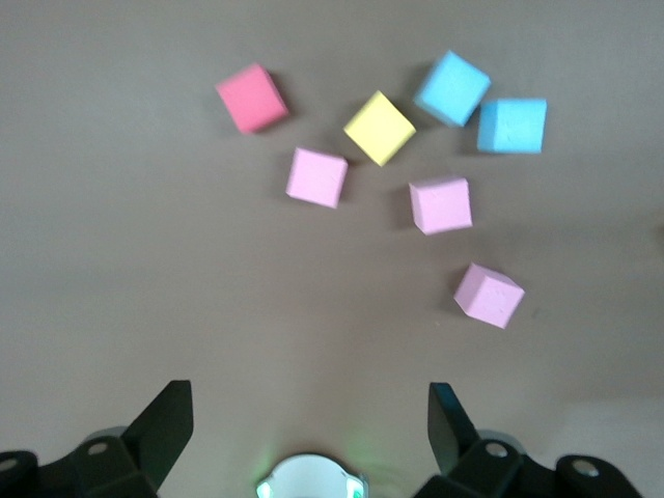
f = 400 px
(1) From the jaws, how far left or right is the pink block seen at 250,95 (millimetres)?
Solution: Left: 92 millimetres.
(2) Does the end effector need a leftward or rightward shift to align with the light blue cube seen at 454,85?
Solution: Right.
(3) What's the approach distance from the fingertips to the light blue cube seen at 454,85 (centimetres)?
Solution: 34 centimetres.
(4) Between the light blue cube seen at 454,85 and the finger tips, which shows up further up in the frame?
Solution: The light blue cube seen at 454,85.
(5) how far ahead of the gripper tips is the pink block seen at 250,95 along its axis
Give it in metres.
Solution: 0.34 metres.
